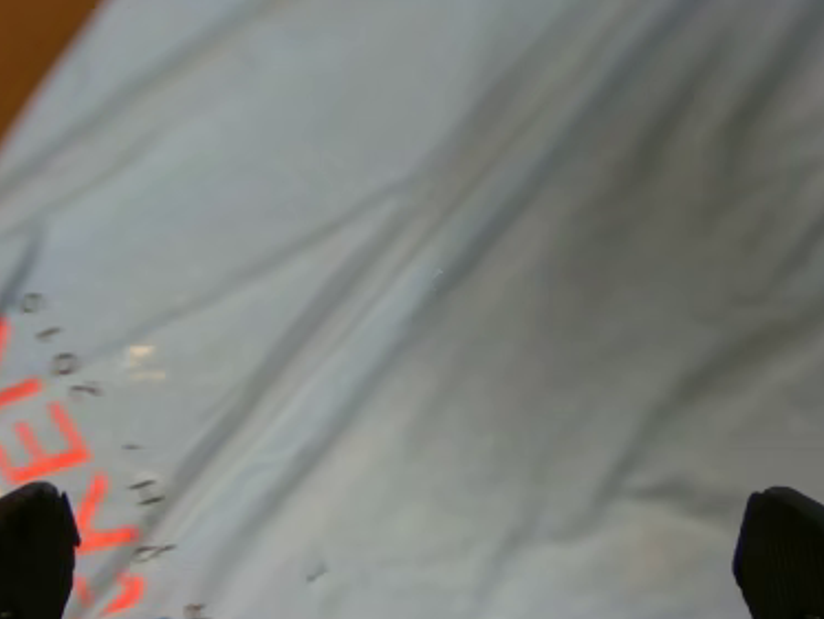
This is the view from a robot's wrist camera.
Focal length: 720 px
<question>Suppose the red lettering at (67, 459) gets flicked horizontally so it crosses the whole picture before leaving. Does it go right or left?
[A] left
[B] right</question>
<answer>[B] right</answer>
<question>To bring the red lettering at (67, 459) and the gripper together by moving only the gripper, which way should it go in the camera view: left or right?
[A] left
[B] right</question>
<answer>[A] left</answer>
